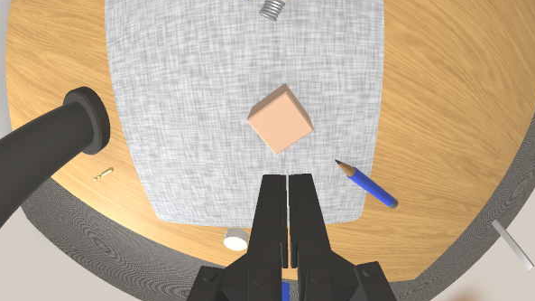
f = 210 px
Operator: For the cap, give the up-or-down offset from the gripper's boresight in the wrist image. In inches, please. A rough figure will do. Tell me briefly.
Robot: 7 inches down in the wrist view.
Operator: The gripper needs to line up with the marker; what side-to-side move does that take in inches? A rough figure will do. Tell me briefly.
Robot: Approximately 4 inches to the right.
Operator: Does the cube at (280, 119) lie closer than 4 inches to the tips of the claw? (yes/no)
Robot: yes
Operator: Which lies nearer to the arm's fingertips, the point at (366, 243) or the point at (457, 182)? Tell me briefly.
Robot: Closer one's the point at (366, 243).
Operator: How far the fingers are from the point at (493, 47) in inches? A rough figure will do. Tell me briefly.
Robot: The point at (493, 47) is 13 inches away.
